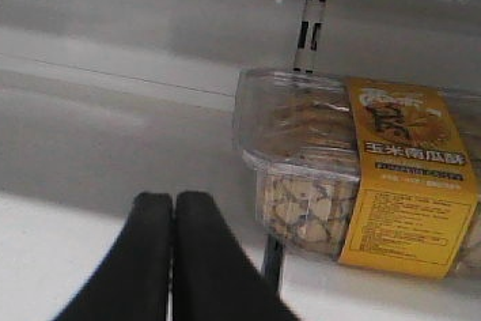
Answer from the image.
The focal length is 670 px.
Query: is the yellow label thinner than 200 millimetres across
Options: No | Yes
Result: Yes
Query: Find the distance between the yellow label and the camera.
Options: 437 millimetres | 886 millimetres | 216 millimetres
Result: 437 millimetres
